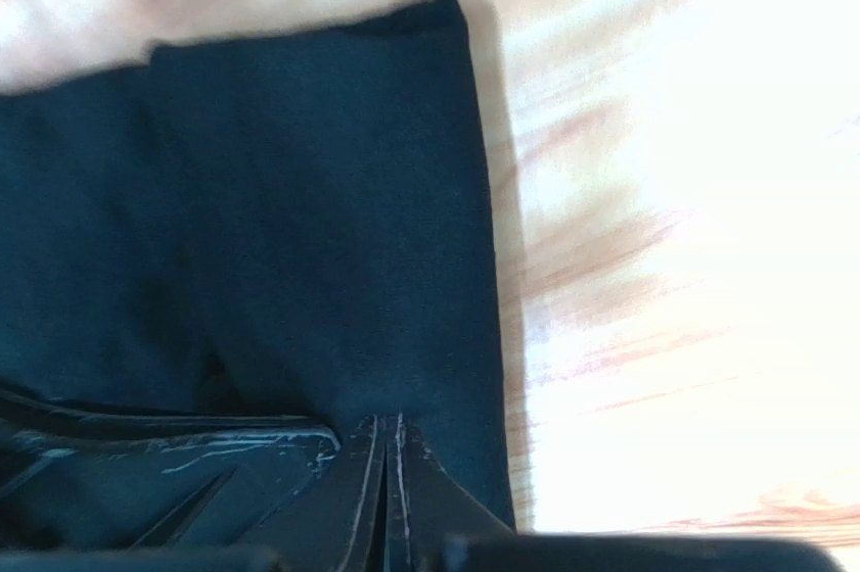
1. Should the hand be moved left or right to match up with the black cloth near [178, 234]?
Left.
2. How far away along the pointing direction is the black cloth near [178, 234] from the gripper fingertips?
~74mm.
